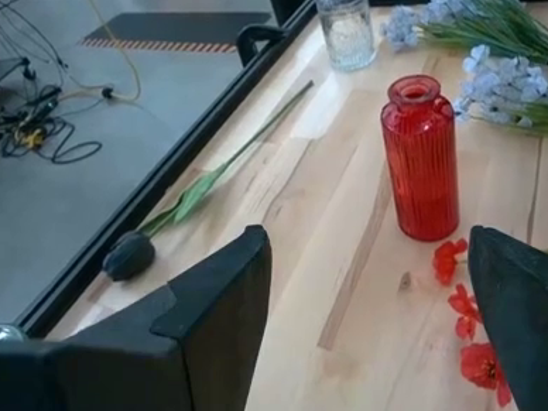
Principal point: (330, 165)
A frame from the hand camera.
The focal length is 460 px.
Question: pos of the red vase relative to cam, x right, y down, z forward, in inches
Answer: (2.3, -1.3, 11.9)

Question: Assuming the axes x right, y down, z forward, what is the location of the bloom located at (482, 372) in inches relative to the camera?
Answer: (3.3, 4.5, 9.9)

